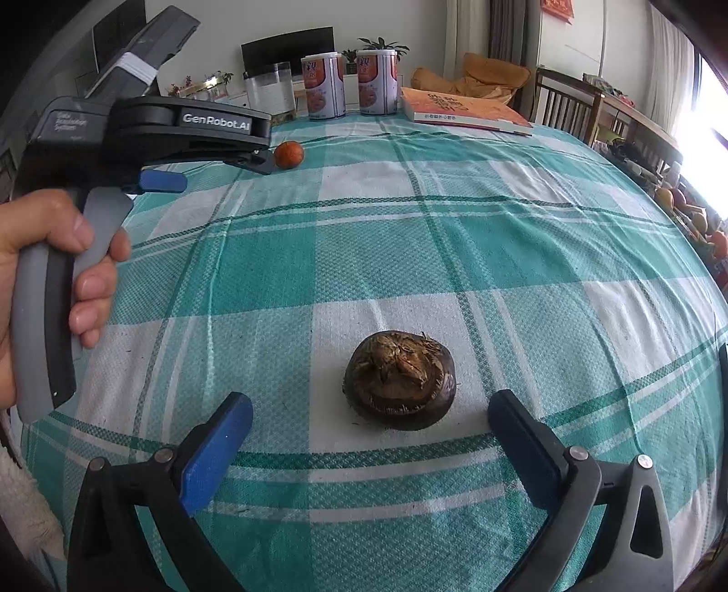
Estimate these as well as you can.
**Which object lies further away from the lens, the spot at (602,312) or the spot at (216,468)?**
The spot at (602,312).

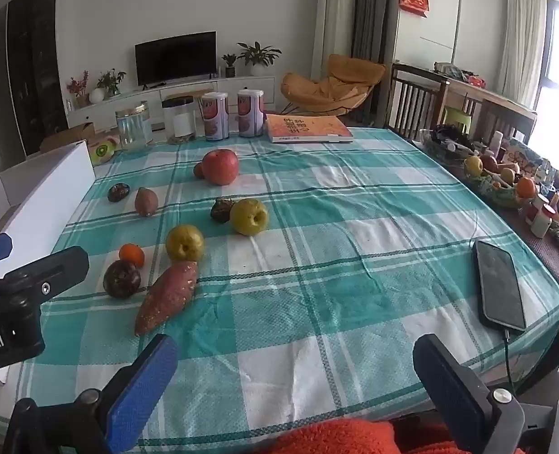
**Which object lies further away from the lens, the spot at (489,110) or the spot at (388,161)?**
The spot at (489,110).

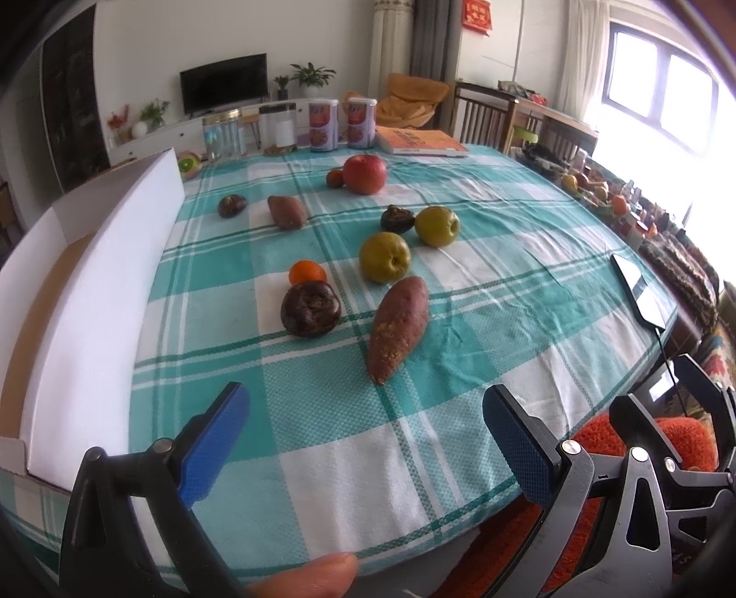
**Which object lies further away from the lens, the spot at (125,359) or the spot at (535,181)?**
The spot at (535,181).

